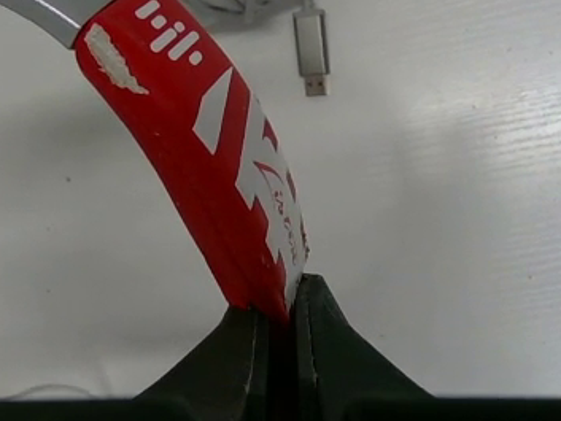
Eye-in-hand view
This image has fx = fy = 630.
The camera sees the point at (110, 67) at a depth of 9.2 cm.
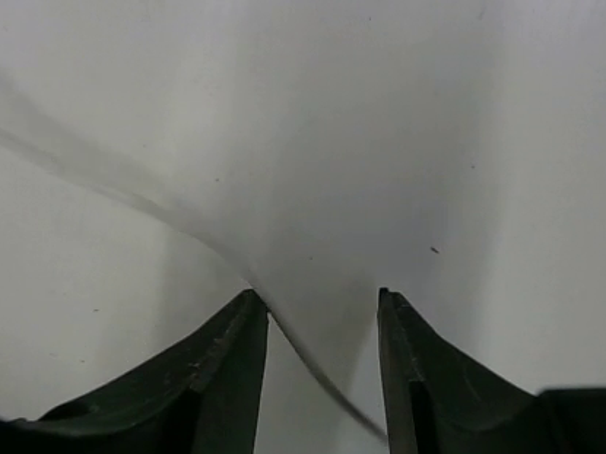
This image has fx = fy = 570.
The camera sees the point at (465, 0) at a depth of 13.0 cm.
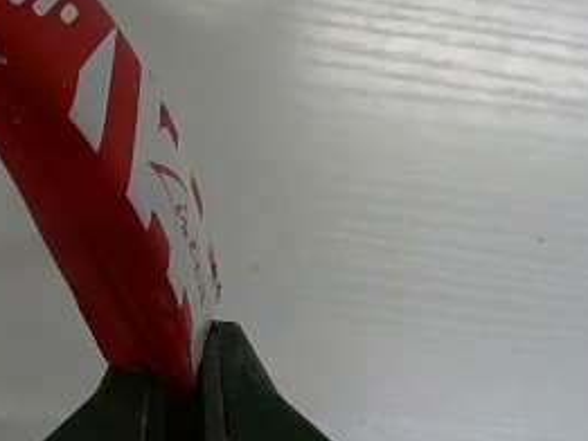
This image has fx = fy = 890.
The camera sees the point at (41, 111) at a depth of 9.6 cm.
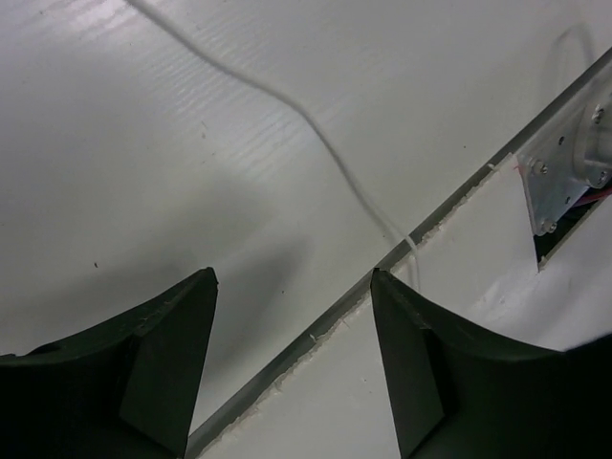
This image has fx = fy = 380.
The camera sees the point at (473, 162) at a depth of 24.4 cm.
